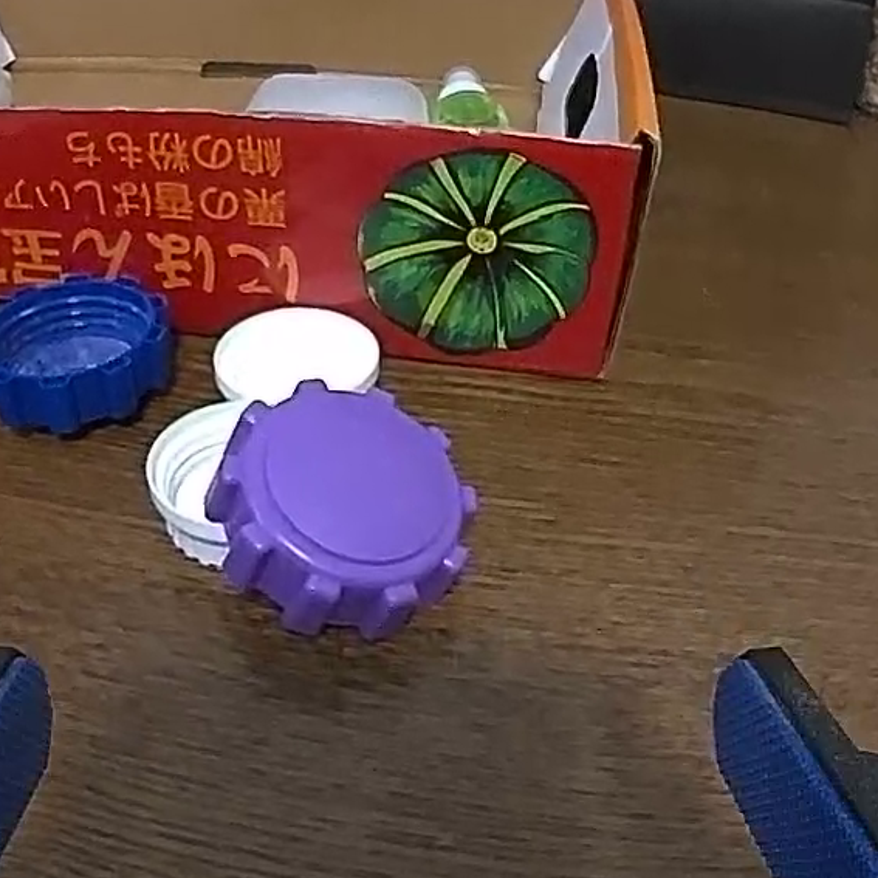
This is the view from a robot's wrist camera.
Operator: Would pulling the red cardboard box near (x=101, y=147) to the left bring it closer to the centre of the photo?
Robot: no
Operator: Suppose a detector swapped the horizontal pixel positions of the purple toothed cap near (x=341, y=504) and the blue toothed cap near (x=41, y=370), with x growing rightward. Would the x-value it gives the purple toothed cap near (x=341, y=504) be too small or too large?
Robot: too small
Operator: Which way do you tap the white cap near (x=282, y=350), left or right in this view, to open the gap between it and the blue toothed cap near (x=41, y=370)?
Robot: right
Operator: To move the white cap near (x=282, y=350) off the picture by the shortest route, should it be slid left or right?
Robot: left
